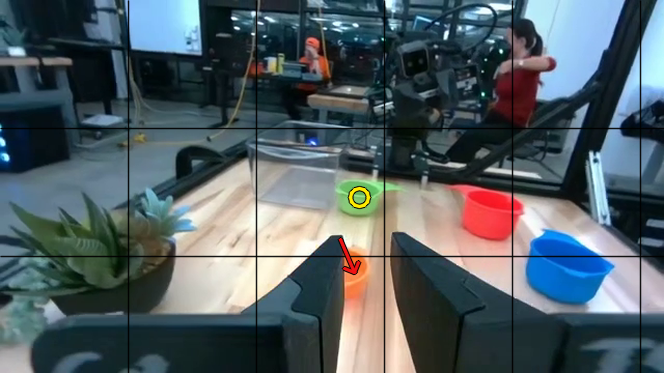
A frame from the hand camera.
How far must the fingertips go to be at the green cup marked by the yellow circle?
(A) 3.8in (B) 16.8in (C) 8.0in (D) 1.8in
(B)

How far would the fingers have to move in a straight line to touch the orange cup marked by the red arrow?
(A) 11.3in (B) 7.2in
(A)

